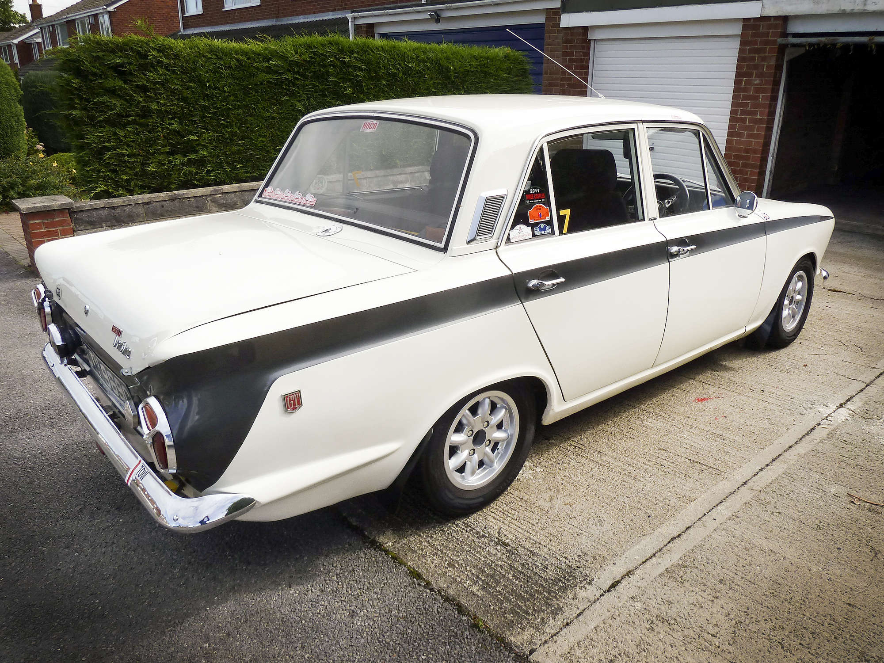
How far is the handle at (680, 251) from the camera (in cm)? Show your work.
Endpoints: (668, 250), (696, 247)
Real span ≈ 11.4 cm
Apparent span = √((696 − 668)² + (250 − 247)²) = 28 px
Focal length ≈ 640 px
Distance from the camera = focal length × real span / apparent span = 640 × 11.4 / 28 = 260.6 cm
